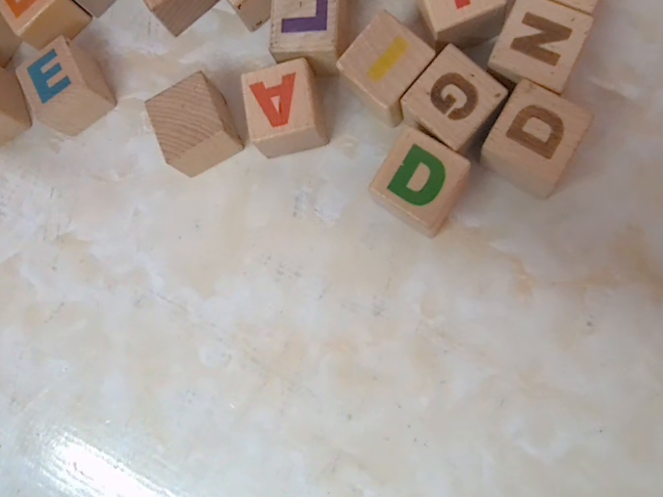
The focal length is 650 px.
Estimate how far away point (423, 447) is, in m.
0.266
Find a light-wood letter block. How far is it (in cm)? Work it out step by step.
Location: (528, 149)
Edges: (499, 117), (570, 159)
Size in the image = sqrt((570 - 499)^2 + (159 - 117)^2) = 82 px
True size: about 2.9 cm
Depth = focal length * true size / size in the image = 650 * 2.9 / 82 = 23.0 cm
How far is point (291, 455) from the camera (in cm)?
27.9
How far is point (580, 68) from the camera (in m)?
0.273
